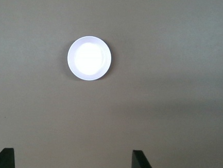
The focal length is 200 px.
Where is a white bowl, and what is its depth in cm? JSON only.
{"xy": [89, 58], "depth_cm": 58.2}
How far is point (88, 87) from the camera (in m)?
0.597
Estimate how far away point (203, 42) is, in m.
0.562
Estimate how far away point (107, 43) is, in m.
0.581
